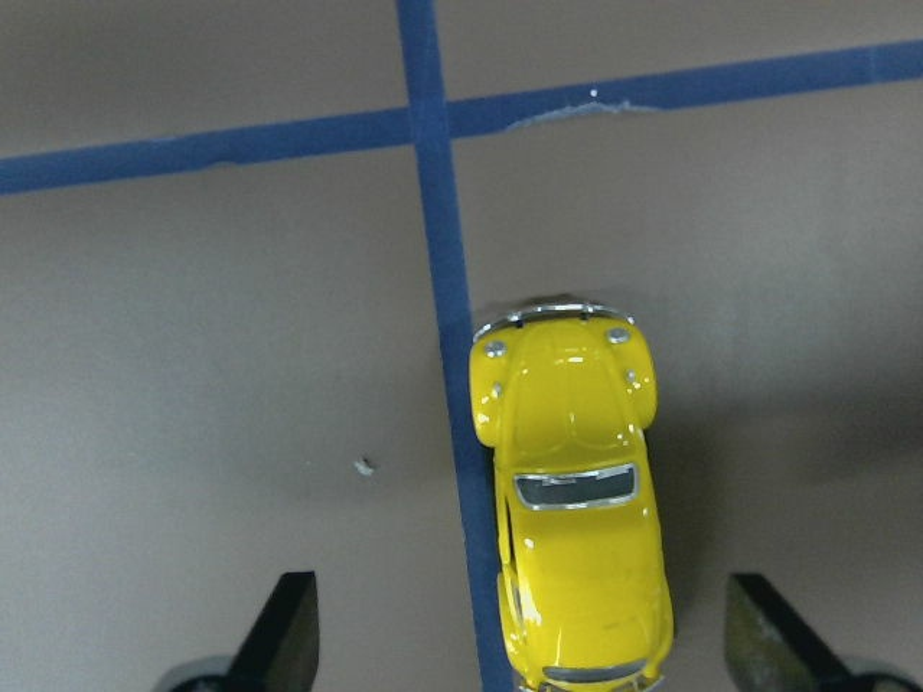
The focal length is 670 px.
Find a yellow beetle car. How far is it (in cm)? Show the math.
Location: (563, 371)
Endpoints: (496, 504), (654, 493)
Size in the image = sqrt((654 - 496)^2 + (504 - 493)^2) = 158 px
True size: about 3.9 cm
Depth = focal length * true size / size in the image = 670 * 3.9 / 158 = 16.5 cm
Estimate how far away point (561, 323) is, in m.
0.170
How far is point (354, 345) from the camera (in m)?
0.194
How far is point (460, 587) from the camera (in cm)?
20.3
